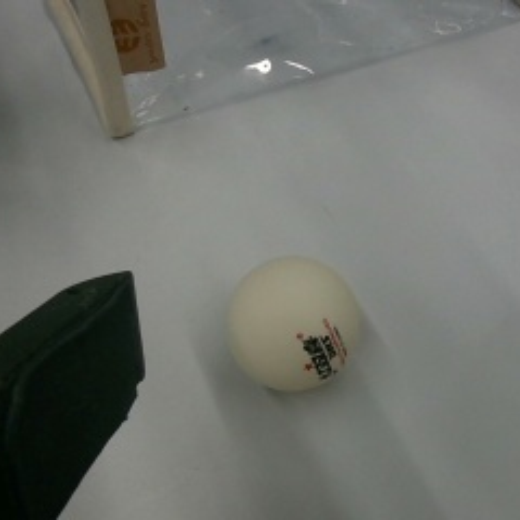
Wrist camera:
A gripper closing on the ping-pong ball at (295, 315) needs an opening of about 3.6 centimeters.
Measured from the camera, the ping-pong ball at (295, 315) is 12.6 centimeters away.
